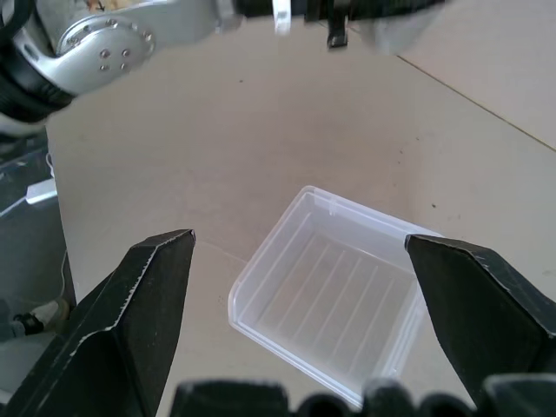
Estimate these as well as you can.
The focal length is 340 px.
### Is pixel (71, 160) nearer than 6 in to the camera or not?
no

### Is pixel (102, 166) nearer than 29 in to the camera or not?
yes

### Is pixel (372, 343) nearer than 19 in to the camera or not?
yes

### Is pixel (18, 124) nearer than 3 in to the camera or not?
no

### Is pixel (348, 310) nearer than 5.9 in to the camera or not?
no

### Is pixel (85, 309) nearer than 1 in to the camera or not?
no

